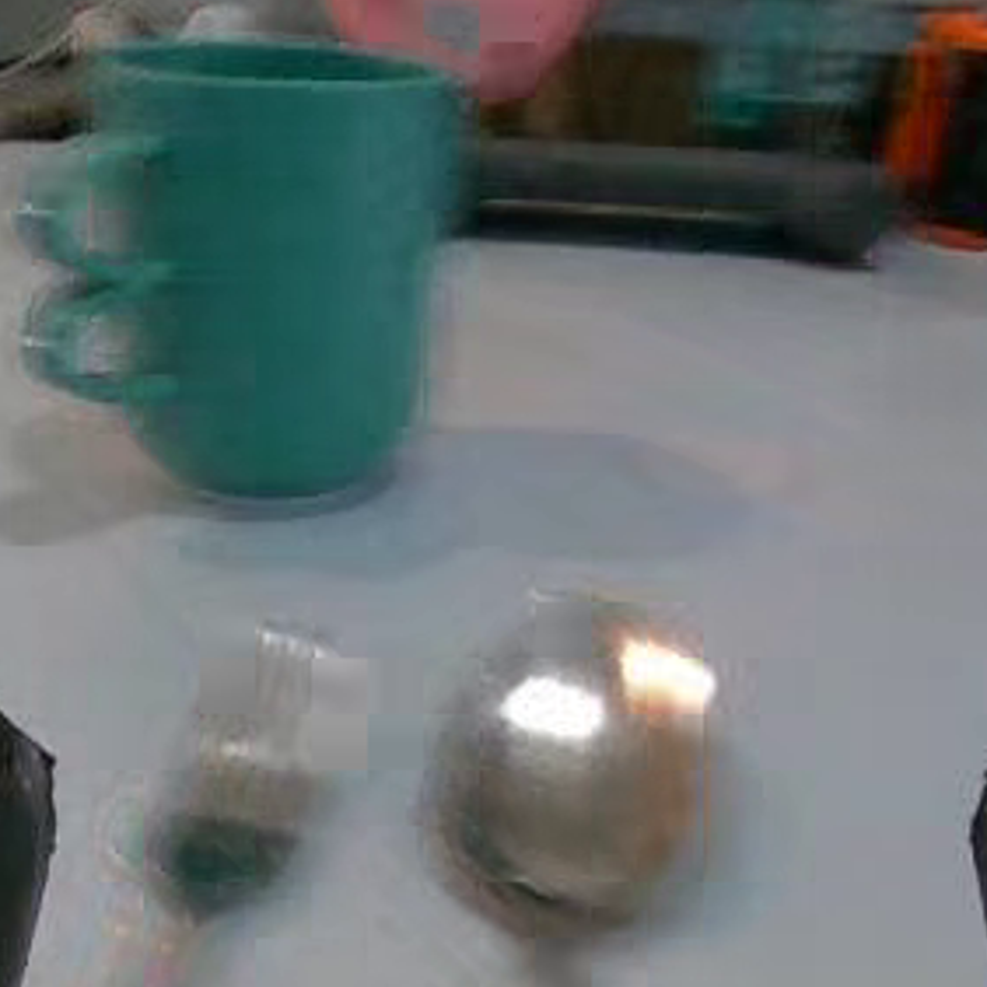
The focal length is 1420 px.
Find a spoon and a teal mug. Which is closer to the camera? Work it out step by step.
Spoon: pixel (572, 750), depth ≈ 21.3 cm
Teal mug: pixel (278, 330), depth ≈ 29.9 cm
Compare the depths: 21.3 < 29.9
Closer to the camera: spoon
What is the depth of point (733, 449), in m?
0.373
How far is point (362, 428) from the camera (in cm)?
31.9
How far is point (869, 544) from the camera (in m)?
0.327
